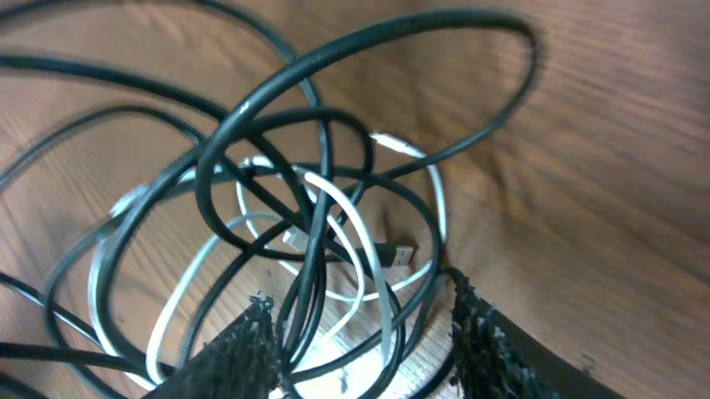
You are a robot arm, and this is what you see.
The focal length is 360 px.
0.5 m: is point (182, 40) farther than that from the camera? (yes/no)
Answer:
No.
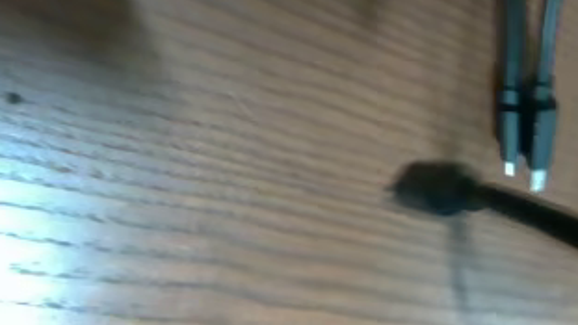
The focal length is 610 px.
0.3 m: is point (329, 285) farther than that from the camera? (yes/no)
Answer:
No.
